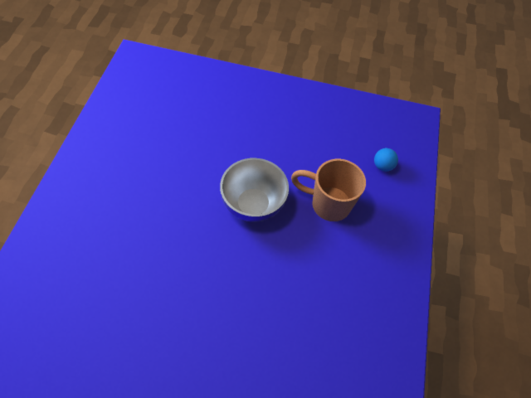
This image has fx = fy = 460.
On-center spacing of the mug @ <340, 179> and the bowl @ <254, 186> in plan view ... 129 millimeters
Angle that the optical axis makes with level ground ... 60 deg
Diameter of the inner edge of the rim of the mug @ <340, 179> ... 70 millimeters
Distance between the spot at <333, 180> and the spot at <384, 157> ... 98 millimeters
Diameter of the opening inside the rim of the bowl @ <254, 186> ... 99 millimeters
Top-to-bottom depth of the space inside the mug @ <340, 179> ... 71 millimeters
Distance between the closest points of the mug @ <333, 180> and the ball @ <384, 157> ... 71 millimeters
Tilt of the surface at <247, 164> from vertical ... 8 deg
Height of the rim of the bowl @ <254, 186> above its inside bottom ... 49 millimeters
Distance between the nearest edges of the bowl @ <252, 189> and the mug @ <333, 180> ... 11 millimeters
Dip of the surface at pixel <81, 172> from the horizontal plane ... 0 deg
